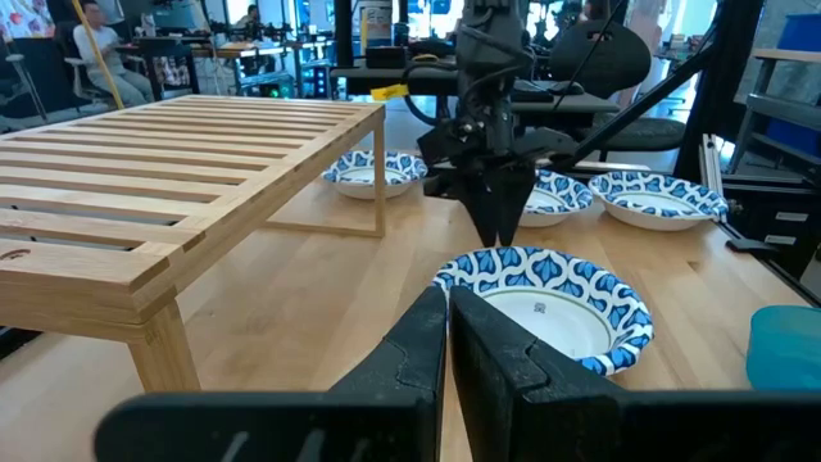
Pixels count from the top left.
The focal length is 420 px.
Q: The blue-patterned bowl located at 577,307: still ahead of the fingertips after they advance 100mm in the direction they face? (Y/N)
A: Y
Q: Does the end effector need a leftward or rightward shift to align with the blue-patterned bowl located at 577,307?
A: That's right.
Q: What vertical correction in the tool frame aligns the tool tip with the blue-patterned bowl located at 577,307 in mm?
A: Jog 146mm down.
